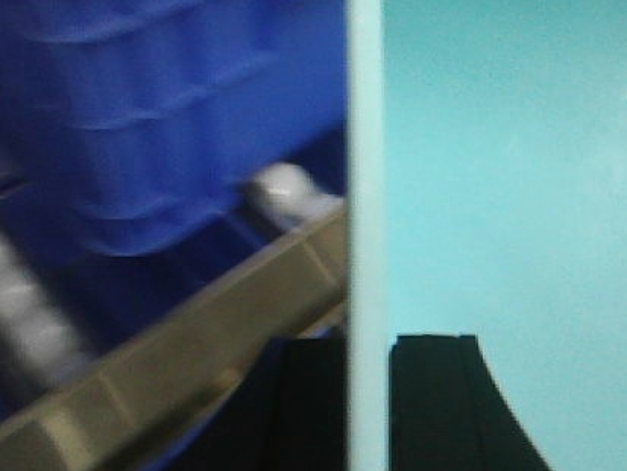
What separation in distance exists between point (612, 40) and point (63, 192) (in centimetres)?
30.1

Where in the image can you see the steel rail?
[120, 404]

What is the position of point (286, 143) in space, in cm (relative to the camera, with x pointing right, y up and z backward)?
(-1.7, 5.7, -46.1)

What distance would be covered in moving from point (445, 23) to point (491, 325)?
0.303ft

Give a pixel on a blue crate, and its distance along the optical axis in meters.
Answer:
[151, 53], 0.336 meters

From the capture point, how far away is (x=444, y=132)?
209mm

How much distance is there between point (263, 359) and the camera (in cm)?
10.4

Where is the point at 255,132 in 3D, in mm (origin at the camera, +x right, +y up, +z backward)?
(-33, 59, -429)

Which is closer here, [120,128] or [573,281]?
[573,281]

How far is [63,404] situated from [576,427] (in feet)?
0.868

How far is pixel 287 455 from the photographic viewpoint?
8.7cm

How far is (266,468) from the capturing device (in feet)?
0.275

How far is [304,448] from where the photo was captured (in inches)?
3.47

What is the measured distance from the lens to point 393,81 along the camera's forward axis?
0.216 metres

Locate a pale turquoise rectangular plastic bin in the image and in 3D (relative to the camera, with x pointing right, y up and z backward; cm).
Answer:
[604, 222], at (7.7, 0.3, -19.6)

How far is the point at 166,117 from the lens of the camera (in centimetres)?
37.0

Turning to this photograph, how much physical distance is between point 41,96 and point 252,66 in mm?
103

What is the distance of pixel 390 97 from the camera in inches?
8.46

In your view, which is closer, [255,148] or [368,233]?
[368,233]
